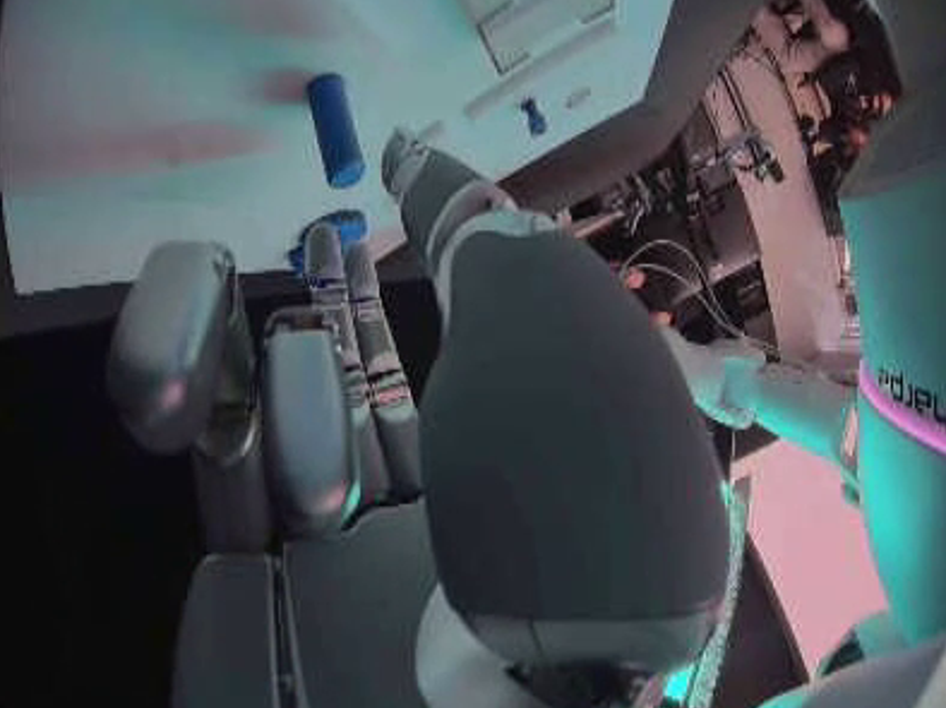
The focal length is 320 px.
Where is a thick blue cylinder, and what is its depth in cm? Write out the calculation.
Position in the image: (337, 142)
Edges: (323, 75), (348, 185)
Apparent size = √((348 − 323)² + (185 − 75)²) = 113 px
Actual size ≈ 4.2 cm
Depth = focal length × actual size / apparent size = 320 × 4.2 / 113 = 11.9 cm
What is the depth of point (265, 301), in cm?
36.9
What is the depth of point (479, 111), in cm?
19.9
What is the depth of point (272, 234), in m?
0.229
